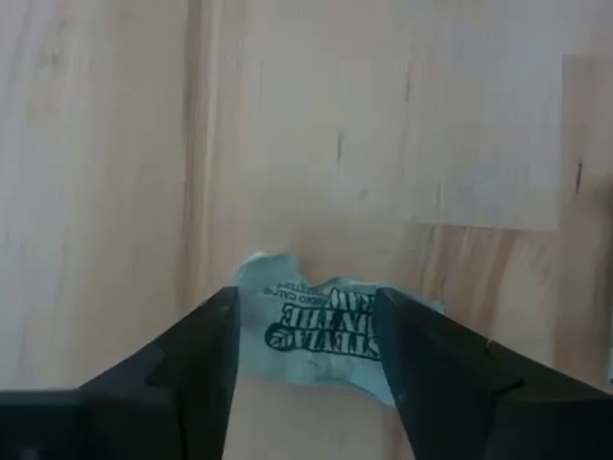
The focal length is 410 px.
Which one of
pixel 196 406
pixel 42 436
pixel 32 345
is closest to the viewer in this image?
pixel 42 436

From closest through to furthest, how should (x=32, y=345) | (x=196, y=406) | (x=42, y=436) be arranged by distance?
(x=42, y=436) < (x=196, y=406) < (x=32, y=345)

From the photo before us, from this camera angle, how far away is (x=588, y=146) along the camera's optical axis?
10.9 centimetres

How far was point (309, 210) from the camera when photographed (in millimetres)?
106

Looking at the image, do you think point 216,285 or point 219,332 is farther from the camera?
point 216,285

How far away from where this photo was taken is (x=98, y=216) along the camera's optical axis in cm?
10.4

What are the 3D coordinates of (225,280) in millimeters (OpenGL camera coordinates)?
(-21, -13, -104)

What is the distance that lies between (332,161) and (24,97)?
8.3cm

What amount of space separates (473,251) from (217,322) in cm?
6.6

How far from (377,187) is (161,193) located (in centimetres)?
5.5

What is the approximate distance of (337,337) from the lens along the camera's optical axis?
0.10 m

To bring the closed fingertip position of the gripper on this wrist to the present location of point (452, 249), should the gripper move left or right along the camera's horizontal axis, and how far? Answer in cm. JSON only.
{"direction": "right", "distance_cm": 3.6}

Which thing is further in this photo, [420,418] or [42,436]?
[420,418]

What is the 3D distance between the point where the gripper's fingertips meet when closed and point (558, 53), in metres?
0.09

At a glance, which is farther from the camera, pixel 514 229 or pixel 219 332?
pixel 514 229

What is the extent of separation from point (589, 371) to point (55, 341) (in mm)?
135

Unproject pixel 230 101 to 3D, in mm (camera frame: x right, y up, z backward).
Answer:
(-20, 33, -106)

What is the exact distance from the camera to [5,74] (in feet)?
0.34

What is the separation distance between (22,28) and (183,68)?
0.05 metres

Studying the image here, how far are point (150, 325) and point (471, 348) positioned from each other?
0.245ft

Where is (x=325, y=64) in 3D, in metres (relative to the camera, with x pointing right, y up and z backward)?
(0.005, 0.043, -0.107)

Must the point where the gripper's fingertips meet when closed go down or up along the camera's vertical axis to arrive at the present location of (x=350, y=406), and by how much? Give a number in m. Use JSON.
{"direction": "down", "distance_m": 0.024}

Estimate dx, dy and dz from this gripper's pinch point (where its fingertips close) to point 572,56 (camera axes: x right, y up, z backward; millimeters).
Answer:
(66, 64, 0)

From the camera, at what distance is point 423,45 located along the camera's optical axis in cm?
10.9

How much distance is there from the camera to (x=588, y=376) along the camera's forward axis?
0.350 ft

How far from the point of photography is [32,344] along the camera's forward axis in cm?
10.1

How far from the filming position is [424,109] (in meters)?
0.11
